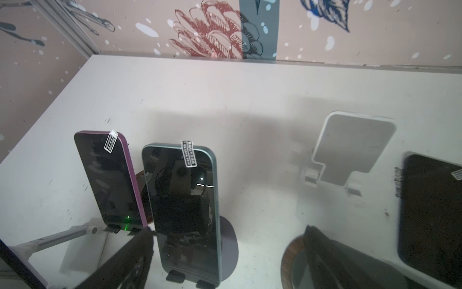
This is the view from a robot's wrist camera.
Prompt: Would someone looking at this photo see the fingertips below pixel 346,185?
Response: Yes.

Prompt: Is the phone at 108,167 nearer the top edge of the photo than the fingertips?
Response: Yes.

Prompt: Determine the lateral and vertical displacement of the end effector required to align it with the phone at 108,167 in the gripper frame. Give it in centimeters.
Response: Move 15.8 cm left and 3.2 cm down.

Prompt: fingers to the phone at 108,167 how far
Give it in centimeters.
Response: Around 19.6 cm to the phone at 108,167.

